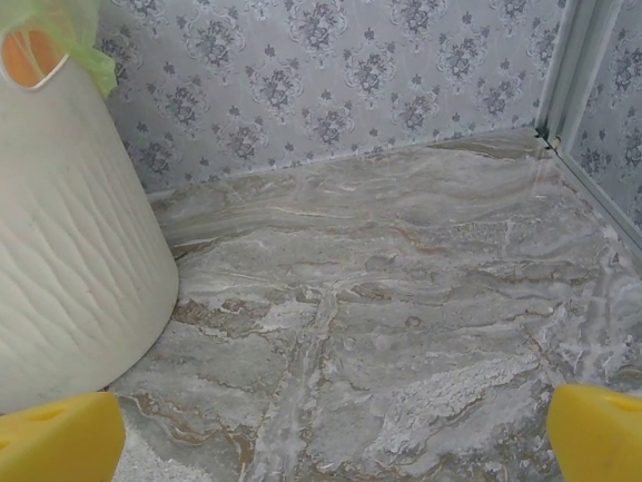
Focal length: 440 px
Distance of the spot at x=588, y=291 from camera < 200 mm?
no
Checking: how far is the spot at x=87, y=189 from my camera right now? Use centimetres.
29.1 cm
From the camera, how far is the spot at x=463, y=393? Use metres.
0.343 m
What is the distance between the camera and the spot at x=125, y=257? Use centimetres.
33.6 cm
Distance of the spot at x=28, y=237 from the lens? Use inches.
10.5 in
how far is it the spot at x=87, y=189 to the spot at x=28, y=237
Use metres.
0.046 m
